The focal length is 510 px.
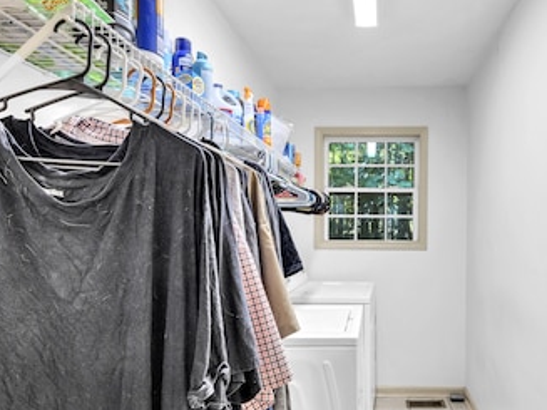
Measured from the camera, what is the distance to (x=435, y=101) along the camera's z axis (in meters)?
4.34

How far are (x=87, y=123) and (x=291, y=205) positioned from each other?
5.25 feet

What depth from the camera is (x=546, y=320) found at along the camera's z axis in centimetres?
209

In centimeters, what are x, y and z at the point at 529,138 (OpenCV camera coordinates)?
(131, -35, 244)

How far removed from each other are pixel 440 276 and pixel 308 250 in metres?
1.19

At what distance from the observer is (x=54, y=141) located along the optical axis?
1178 mm

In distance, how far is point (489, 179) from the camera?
3359mm

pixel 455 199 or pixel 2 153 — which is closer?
pixel 2 153

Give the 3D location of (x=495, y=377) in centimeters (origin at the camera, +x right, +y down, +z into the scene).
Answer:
(142, 110, 301)

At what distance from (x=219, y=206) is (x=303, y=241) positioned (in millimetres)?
3559

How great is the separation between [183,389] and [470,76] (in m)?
3.79

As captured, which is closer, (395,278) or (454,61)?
(454,61)

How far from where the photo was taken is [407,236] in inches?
175

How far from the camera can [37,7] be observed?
996 mm

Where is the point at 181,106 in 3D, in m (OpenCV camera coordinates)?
(-0.23, -0.26, 1.45)

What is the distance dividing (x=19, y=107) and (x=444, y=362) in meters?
3.86

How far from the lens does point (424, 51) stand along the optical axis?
11.4 ft

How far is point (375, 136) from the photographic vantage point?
4495mm

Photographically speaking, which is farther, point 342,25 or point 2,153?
point 342,25

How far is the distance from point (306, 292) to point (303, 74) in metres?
1.75

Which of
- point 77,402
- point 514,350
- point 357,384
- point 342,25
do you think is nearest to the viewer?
point 77,402

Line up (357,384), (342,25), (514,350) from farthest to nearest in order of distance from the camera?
1. (342,25)
2. (514,350)
3. (357,384)

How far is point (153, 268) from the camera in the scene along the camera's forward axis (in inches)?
37.4
